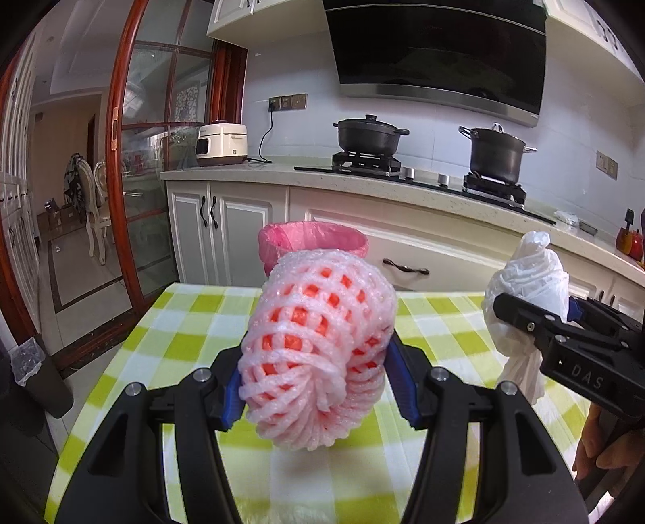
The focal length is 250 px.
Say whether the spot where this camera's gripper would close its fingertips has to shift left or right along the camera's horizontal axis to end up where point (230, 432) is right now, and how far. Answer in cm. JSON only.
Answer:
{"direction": "left", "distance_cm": 9.5}

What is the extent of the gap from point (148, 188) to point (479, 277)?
1.531 m

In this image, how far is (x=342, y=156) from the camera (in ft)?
2.656

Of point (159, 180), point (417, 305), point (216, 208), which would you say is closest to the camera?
point (417, 305)

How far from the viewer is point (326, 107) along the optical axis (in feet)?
3.613

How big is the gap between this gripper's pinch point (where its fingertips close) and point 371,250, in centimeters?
55.6

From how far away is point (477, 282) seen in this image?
548mm

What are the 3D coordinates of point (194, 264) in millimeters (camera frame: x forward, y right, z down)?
(1113, -623, -7)

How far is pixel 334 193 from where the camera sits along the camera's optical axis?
2.109 feet

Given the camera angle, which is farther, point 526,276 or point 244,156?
point 244,156

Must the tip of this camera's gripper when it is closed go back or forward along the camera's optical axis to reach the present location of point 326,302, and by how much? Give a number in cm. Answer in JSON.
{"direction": "back", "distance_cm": 4.7}

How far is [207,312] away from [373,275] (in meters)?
0.368

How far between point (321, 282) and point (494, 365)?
0.374 m

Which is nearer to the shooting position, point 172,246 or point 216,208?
point 216,208

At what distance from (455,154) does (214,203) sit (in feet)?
3.447

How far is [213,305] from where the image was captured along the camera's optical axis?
1.348 ft

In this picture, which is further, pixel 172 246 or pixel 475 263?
pixel 172 246

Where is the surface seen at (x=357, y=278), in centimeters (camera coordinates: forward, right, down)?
(9.6, 1.4, 0.5)

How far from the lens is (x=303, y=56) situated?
102.1 centimetres

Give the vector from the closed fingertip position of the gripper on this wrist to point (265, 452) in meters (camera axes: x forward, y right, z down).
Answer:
(0.060, -0.056, 0.151)

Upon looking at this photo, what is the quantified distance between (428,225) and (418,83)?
697 mm

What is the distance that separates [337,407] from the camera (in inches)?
4.03

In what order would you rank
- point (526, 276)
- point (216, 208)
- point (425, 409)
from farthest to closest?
point (216, 208) > point (526, 276) > point (425, 409)

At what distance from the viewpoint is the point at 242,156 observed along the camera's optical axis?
1.184 metres

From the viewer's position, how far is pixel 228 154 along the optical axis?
3.629 feet

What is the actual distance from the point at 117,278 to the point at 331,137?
5.945 ft

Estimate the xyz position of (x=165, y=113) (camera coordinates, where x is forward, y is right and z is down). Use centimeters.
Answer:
(99.9, -87.4, -85.5)
